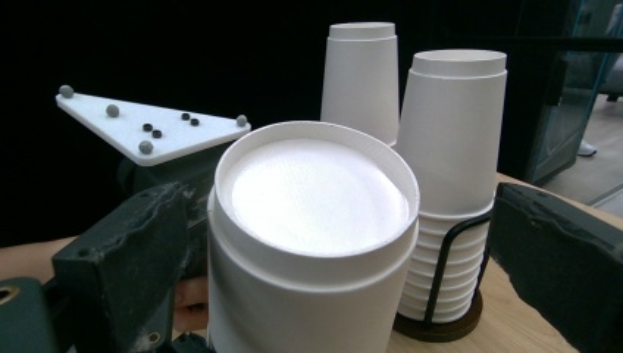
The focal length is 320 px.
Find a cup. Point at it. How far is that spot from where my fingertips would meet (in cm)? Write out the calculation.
Where the fingertips would meet: pixel (336, 194), depth ~ 11.2 cm
Cup: pixel (360, 84), depth ~ 28.5 cm
Ahead = object depth - fingertip depth = 28.5 - 11.2 = 17.3 cm
Right of the fingertips ~ 3.6 cm
Down from the fingertips ~ -8.8 cm
Total distance = sqrt(ahead**2 + right**2 + down**2) = sqrt(17.3**2 + 3.6**2 + (-8.8)**2) = 19.7 cm
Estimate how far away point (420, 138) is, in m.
0.224
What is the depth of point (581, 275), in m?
0.065
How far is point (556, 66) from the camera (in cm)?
126.6
